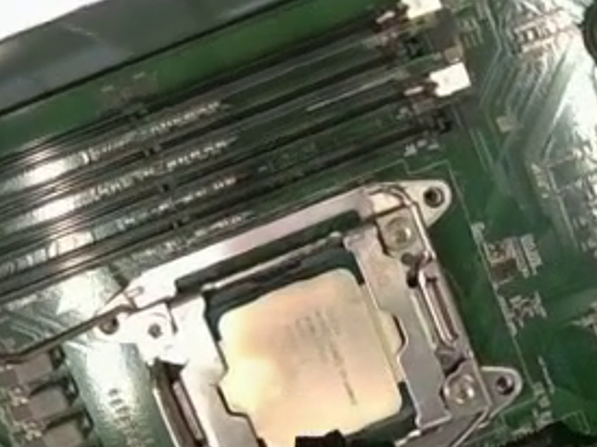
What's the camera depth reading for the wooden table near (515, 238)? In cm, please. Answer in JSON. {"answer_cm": null}
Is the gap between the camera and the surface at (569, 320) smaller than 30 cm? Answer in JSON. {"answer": true}
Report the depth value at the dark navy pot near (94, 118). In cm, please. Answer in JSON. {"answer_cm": null}
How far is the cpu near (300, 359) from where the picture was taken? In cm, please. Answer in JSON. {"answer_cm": 23.5}
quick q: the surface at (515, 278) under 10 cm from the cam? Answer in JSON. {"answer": false}
